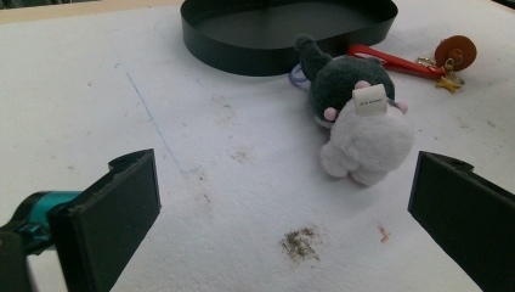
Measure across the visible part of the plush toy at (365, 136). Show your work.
Actual span ≈ 4.8 cm
Opposite edges: (338, 116), (401, 162)
Apparent span = sqrt((401 - 338)^2 + (162 - 116)^2) = 78 px
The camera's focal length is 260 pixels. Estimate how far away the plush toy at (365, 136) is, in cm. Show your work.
Depth = focal length * actual span / apparent span = 260 * 4.8 / 78 = 16.0 cm
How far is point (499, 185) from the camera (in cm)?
20.6
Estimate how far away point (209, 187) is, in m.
0.18
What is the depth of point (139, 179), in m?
0.08
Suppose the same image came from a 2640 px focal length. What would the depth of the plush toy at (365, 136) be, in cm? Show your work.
Depth = focal length * actual span / apparent span = 2640 * 4.8 / 78 = 162.5 cm
